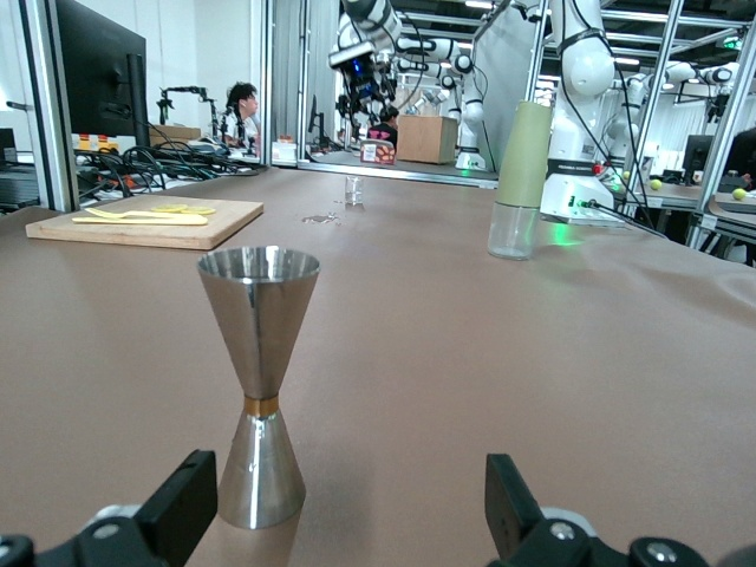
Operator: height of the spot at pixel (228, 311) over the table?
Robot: 10.0 centimeters
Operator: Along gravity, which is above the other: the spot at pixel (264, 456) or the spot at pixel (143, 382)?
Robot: the spot at pixel (264, 456)
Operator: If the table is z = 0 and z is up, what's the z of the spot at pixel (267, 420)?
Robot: 4.7 centimeters
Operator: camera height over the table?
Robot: 16.3 centimeters
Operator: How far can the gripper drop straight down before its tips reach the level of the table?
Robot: 5.2 centimeters
